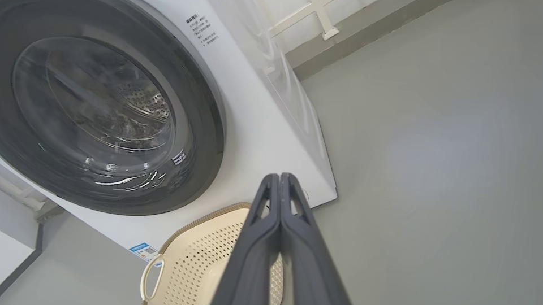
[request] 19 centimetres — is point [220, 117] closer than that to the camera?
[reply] Nope.
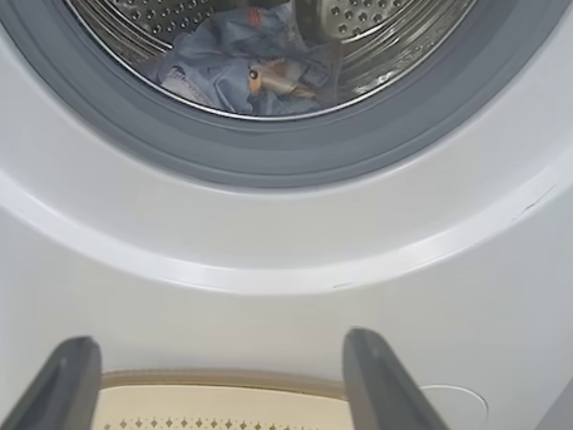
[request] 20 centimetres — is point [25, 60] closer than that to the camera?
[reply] Nope.
